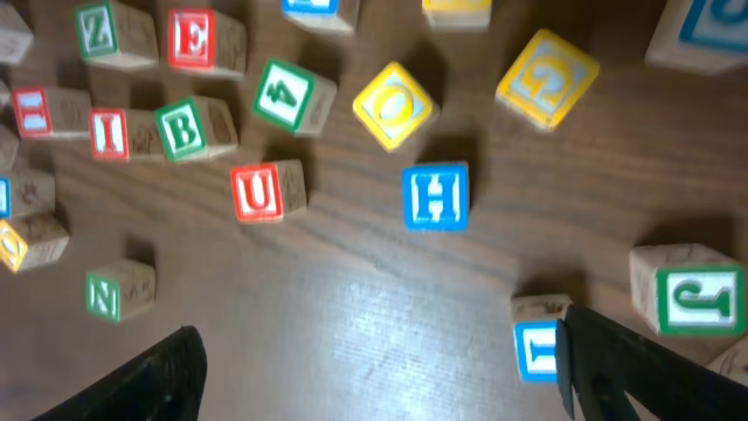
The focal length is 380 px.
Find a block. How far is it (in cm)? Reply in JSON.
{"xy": [686, 278], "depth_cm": 15.6}
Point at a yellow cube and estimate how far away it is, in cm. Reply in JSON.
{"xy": [552, 75], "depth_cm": 15.8}
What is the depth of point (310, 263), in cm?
24.1
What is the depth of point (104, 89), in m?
0.265
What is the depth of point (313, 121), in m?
0.207
